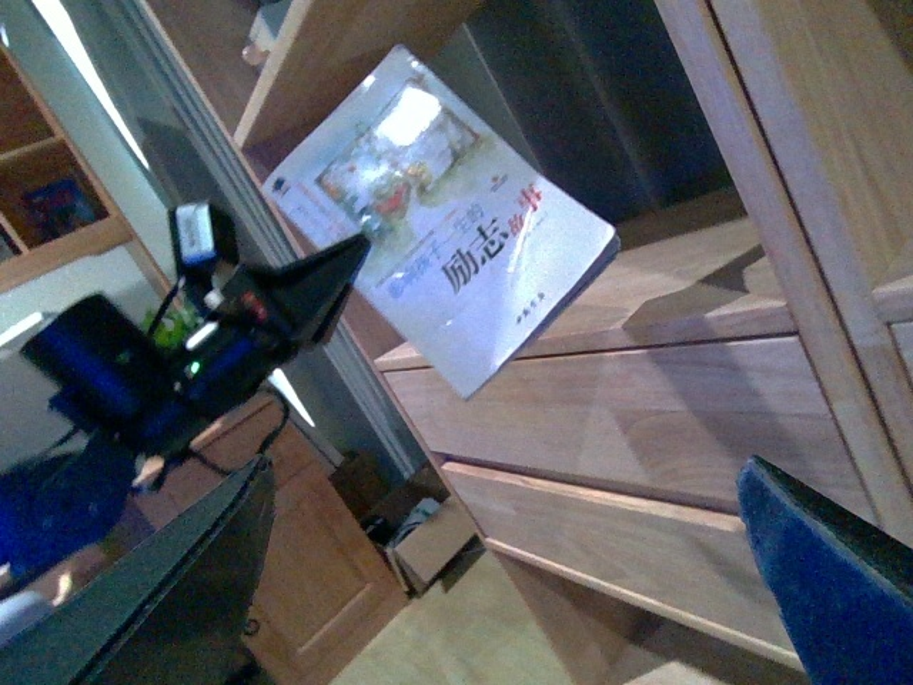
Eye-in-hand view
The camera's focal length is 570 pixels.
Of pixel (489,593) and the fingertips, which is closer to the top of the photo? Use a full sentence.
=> The fingertips are nearer the top of the photo than pixel (489,593).
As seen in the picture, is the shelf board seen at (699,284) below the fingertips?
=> No.
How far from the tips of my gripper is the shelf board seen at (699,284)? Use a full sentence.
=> The gap between the jaw tips and the shelf board seen at (699,284) is about 367 mm.
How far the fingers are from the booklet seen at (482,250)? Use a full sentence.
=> The straight-line distance between the gripper tips and the booklet seen at (482,250) is 286 mm.
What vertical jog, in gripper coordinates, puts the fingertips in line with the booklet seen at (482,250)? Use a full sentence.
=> The gripper's vertical error to the booklet seen at (482,250), expressed in its own frame, is 61 mm down.
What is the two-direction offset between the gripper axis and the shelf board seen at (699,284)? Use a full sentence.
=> In the gripper's own frame, pointing the fingers straight at the shelf board seen at (699,284) calls for a shift of 170 mm right and 98 mm down.
